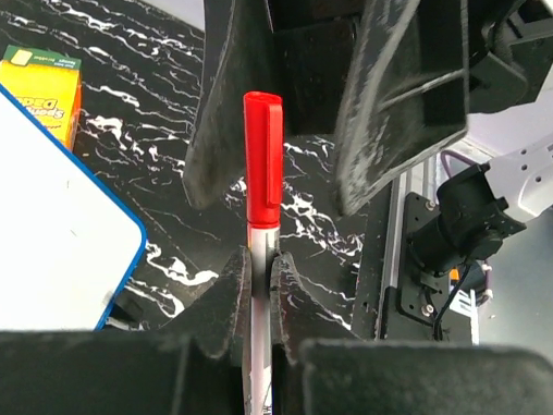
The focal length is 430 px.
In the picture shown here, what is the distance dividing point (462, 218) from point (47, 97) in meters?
0.45

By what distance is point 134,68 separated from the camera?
56.5 centimetres

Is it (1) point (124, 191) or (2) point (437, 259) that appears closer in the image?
(1) point (124, 191)

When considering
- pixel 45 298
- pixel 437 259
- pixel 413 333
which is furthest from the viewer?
pixel 437 259

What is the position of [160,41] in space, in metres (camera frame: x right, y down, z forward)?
(-0.170, -0.242, 0.614)

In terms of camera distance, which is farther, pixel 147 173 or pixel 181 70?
pixel 181 70

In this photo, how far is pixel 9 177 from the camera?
306 mm

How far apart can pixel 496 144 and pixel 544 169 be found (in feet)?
1.36

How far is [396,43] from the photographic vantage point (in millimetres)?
131

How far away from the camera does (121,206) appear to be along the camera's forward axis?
0.39 m

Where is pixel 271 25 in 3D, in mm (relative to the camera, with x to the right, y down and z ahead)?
(-2, -82, 192)

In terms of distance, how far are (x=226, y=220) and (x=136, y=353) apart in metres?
0.45

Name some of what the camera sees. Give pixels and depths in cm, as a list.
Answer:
- white marker (261, 270): 14.2 cm
- small orange box (40, 77): 41.3 cm

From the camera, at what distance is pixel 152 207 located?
0.46 meters

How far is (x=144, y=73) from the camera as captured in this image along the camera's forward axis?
1.861 ft

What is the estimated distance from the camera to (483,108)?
0.27m

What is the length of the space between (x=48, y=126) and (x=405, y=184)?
485 millimetres

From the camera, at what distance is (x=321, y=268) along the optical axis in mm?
503
